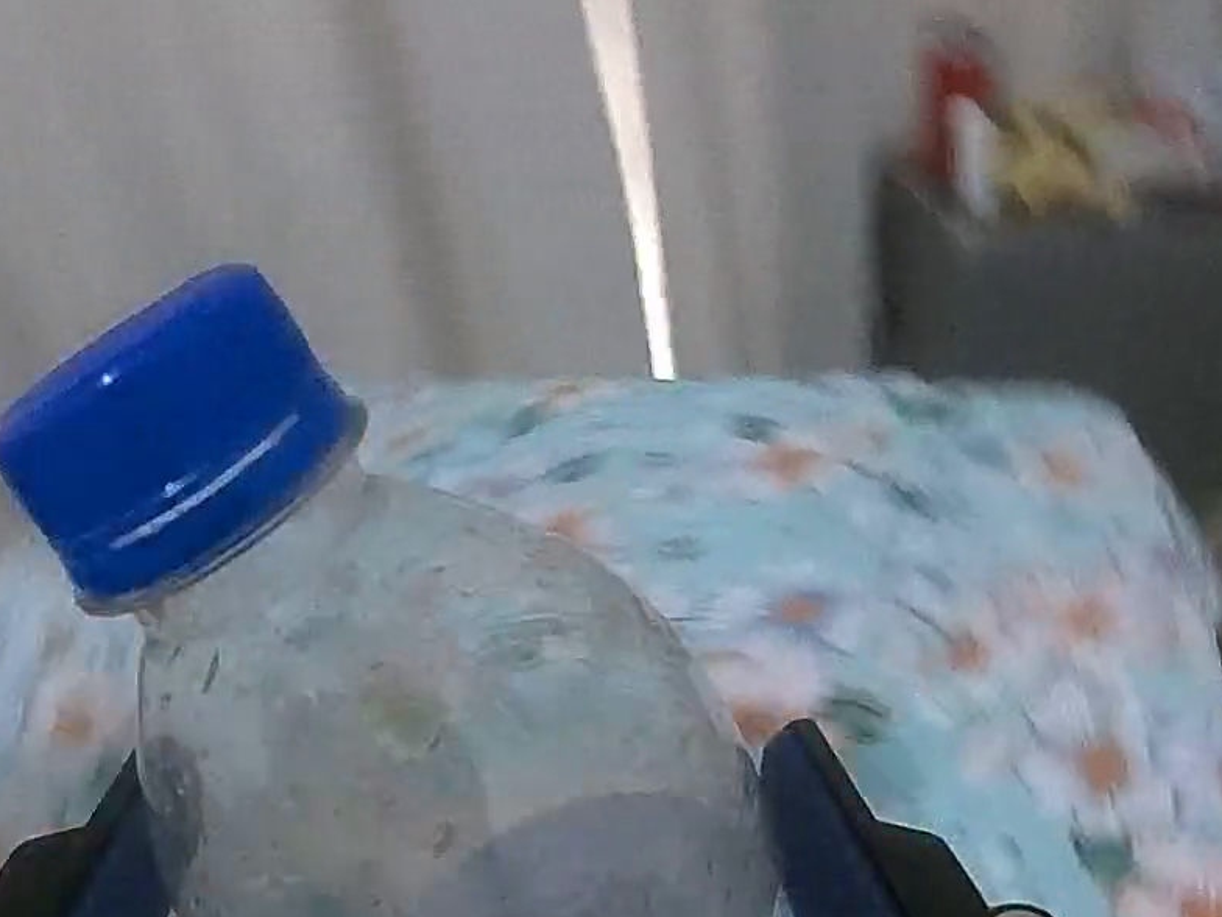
Which side should I shove the blue cap at <173, 428> from, left or right, so it slides out of the frame across the more distant side edge?
(a) right
(b) left
Answer:
b
Does moving the blue cap at <173, 428> to the image centre require decreasing its x-coordinate?
(a) no
(b) yes
Answer:
a
